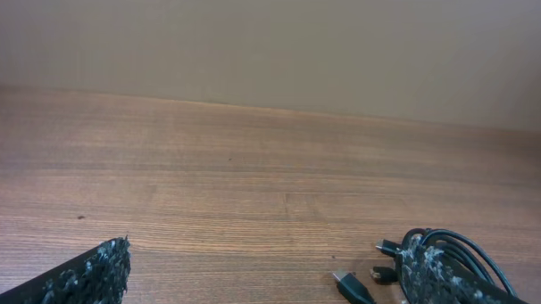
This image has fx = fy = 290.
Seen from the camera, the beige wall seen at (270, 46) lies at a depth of 22 inches.
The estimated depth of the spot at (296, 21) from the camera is 21 inches.
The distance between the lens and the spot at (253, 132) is 20 inches.
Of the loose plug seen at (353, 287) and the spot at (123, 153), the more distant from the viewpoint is the spot at (123, 153).
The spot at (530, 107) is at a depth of 26 inches.
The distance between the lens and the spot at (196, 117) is 21 inches.
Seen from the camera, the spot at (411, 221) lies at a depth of 14 inches.
